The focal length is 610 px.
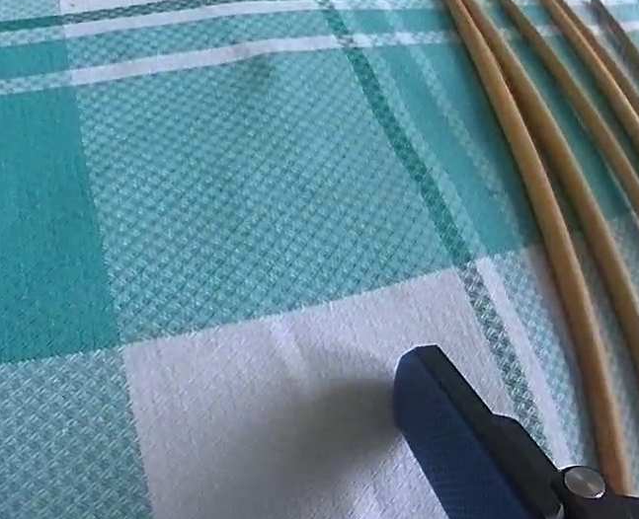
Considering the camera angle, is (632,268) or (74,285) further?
(632,268)

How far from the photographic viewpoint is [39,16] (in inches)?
5.87

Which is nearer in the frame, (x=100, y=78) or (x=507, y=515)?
(x=507, y=515)

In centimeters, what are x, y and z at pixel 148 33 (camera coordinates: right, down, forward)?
(-4.5, -6.2, 15.4)

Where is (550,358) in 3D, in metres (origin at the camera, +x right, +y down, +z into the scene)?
(0.056, 0.024, 0.136)

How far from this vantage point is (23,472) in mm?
96

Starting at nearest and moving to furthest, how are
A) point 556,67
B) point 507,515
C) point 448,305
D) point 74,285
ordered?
point 507,515, point 74,285, point 448,305, point 556,67

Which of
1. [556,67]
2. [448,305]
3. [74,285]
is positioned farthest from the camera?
[556,67]

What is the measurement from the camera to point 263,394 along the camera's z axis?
0.116 meters

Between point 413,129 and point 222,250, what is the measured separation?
0.065m

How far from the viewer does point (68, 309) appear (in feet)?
0.369

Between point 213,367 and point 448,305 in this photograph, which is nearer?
point 213,367

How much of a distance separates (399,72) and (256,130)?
0.167 feet

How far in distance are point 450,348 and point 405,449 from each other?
0.025 metres

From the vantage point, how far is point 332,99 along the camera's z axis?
158 millimetres

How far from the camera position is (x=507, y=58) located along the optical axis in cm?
18.1

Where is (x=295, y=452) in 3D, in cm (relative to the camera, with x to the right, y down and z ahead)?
(-0.3, 3.6, 11.2)

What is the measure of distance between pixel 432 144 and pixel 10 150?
10.7 cm

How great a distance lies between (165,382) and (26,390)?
2.6 centimetres

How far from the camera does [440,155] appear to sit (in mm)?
158

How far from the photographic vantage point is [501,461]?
86 mm

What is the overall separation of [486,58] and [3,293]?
0.151 m

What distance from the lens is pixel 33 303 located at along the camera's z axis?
11.1 cm
